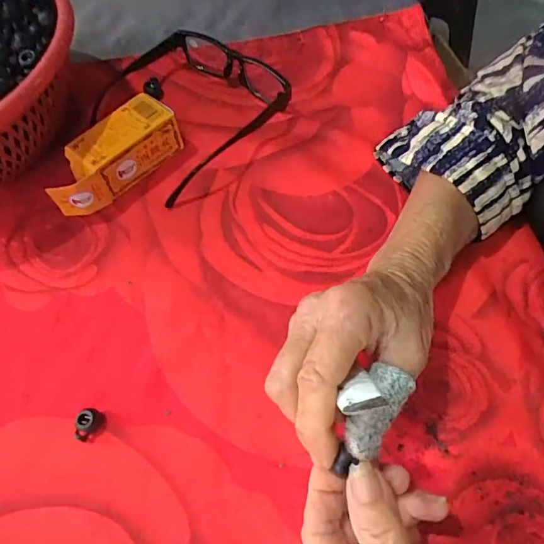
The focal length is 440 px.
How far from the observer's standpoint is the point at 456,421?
0.268 m

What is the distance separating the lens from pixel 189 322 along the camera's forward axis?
0.997 feet

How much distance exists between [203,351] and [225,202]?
123 millimetres

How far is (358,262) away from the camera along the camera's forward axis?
0.324 meters

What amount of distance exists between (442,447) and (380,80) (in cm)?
31.7

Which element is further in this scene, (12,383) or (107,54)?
(107,54)

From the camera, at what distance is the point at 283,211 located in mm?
350

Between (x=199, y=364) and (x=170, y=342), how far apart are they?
2.6cm

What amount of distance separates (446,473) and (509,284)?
0.134 metres

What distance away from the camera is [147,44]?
466 mm

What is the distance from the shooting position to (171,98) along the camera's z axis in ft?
1.336

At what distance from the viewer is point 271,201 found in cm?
35.3

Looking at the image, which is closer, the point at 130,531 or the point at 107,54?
the point at 130,531

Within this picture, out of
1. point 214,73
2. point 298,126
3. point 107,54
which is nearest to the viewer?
point 298,126

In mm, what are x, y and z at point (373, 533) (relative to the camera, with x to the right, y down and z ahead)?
(43, 112, 190)

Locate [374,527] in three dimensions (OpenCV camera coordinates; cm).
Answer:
(4.4, 11.0, 19.0)

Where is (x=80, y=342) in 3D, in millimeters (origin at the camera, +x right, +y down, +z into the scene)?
(-133, 49, 306)

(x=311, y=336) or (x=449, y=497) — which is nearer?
(x=311, y=336)

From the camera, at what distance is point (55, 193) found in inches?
12.82

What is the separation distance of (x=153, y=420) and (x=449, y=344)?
197 mm

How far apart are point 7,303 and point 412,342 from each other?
28.3 cm

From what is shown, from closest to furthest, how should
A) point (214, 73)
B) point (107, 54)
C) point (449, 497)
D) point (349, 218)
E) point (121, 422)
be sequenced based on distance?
1. point (449, 497)
2. point (121, 422)
3. point (349, 218)
4. point (214, 73)
5. point (107, 54)

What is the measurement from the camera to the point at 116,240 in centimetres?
34.2
